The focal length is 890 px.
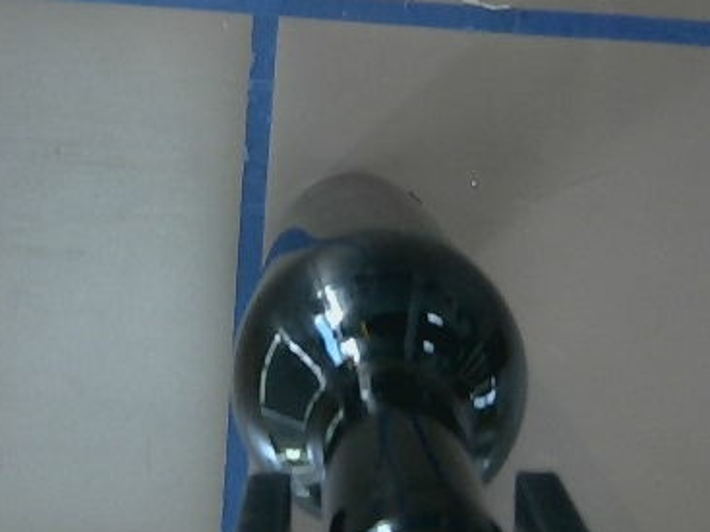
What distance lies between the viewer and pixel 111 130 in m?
0.351

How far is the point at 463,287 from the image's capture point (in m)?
0.214

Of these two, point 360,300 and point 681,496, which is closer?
point 360,300

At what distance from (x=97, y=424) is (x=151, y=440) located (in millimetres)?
24

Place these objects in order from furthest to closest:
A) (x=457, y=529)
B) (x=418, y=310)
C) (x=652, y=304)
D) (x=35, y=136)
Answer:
(x=652, y=304) → (x=35, y=136) → (x=418, y=310) → (x=457, y=529)

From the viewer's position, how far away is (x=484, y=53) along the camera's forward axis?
1.145 feet

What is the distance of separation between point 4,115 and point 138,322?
0.099 meters

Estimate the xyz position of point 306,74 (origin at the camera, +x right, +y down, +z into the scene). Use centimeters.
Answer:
(-1.9, -7.6, 34.9)

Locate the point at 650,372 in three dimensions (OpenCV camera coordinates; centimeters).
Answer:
(12.4, 4.4, 38.2)

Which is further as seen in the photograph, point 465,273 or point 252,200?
point 252,200

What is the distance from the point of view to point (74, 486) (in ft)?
1.266

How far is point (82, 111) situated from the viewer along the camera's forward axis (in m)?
0.349

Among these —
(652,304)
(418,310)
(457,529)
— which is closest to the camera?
(457,529)

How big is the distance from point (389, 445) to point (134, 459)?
0.812ft

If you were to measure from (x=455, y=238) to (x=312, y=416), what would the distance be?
0.601 feet

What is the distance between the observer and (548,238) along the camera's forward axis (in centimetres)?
36.8

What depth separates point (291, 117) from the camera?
35.2 centimetres

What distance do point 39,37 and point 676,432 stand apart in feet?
1.011

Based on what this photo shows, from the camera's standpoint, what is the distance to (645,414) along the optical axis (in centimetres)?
38.7

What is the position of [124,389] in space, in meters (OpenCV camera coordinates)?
(-0.096, 0.052, 0.377)

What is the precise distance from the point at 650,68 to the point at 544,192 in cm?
6.4

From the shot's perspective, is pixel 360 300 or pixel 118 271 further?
pixel 118 271

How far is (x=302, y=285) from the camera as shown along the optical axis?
212mm
